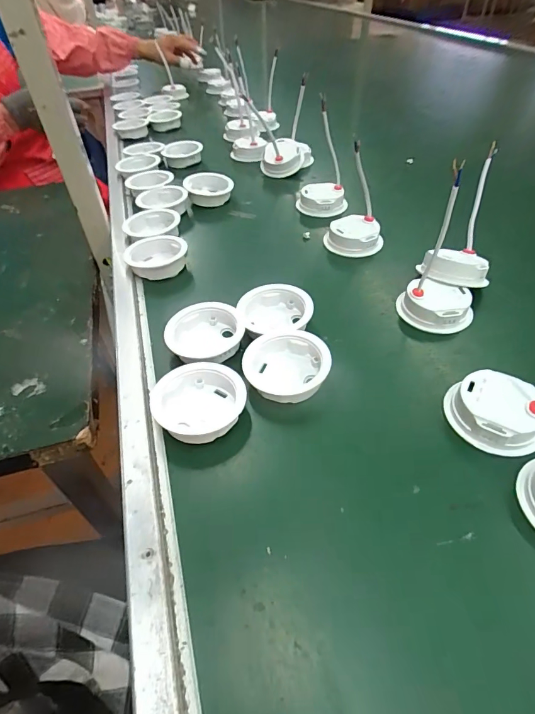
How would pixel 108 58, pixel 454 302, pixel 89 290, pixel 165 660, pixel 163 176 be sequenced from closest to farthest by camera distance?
pixel 165 660
pixel 454 302
pixel 89 290
pixel 163 176
pixel 108 58

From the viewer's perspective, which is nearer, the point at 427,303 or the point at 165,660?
the point at 165,660

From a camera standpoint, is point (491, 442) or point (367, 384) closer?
point (491, 442)

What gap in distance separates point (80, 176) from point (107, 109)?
64.7 centimetres

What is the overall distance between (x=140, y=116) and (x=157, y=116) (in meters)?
0.042

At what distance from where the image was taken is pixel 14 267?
545mm

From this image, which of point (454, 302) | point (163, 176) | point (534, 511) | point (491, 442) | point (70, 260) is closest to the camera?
point (534, 511)

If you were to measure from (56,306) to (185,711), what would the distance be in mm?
421

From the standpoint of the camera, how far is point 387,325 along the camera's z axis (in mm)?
1177

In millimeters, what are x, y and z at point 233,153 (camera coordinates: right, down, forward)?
(-62, -367, 723)

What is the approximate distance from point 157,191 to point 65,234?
150 millimetres

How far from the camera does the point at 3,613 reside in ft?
0.965

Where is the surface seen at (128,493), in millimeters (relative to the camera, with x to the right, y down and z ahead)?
(-95, 93, 273)

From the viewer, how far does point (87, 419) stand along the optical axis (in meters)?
0.360

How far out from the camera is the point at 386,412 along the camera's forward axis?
4.021ft

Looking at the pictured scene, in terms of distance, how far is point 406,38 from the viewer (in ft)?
5.475

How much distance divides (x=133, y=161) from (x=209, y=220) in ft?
0.723

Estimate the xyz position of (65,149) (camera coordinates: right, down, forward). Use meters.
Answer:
(-0.228, -0.234, 0.453)

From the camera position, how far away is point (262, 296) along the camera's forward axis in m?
0.410

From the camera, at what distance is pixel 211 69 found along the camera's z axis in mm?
1118

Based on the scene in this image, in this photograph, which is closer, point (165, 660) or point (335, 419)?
point (165, 660)

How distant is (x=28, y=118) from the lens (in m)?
0.749

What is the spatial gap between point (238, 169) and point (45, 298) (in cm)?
40.4
